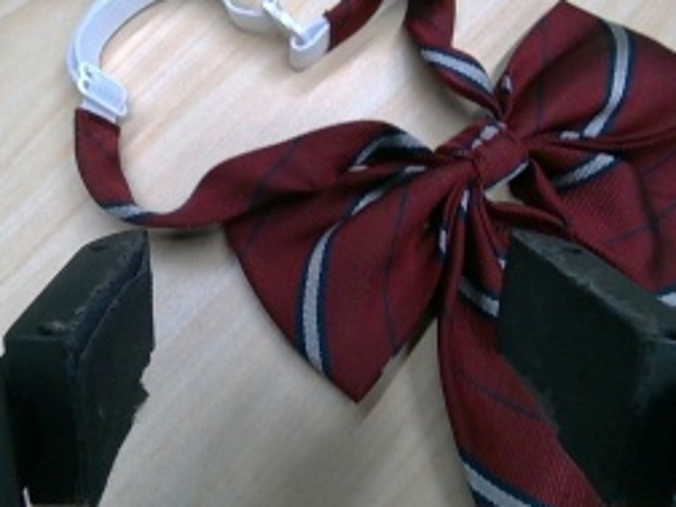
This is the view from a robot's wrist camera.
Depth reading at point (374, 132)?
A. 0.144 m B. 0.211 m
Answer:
A. 0.144 m
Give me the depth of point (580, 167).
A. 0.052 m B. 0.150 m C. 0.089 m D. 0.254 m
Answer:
B. 0.150 m
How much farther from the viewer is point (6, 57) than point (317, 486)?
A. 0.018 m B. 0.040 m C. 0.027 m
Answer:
B. 0.040 m
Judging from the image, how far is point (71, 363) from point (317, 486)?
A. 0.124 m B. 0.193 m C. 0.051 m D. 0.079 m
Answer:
D. 0.079 m
